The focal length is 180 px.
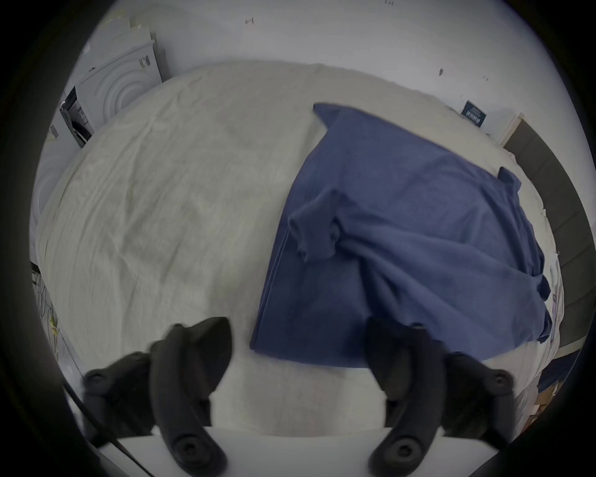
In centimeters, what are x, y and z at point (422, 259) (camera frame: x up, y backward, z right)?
(-2.1, -15.4, 13.0)

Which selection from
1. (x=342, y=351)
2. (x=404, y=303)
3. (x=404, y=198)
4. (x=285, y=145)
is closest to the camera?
(x=342, y=351)

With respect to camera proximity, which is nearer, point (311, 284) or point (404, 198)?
point (311, 284)

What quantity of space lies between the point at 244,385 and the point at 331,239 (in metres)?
0.134

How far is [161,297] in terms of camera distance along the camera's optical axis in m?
0.111

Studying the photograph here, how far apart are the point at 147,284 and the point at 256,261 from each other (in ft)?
0.345

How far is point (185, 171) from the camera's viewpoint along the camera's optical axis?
16.9 centimetres

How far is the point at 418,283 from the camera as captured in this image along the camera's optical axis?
14.5 centimetres

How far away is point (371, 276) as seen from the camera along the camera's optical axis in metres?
0.153

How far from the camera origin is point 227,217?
0.477ft

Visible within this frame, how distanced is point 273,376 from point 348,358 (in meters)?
0.057

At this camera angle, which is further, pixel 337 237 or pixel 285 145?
pixel 285 145

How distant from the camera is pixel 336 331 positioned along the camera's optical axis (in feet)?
0.424

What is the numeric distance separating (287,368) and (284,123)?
272mm

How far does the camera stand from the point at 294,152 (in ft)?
0.603

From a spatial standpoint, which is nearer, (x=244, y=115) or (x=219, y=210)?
(x=219, y=210)

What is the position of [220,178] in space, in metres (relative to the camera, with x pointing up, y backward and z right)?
(0.063, -0.164, -0.080)

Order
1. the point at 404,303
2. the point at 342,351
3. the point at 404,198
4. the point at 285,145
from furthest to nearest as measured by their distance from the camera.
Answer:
the point at 285,145 → the point at 404,198 → the point at 404,303 → the point at 342,351

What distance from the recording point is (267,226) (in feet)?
0.471

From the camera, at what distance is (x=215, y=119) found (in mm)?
218

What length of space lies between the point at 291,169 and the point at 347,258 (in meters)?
0.104

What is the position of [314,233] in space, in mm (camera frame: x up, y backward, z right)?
(4, -130, 12)

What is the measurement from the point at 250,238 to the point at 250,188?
2.06 inches
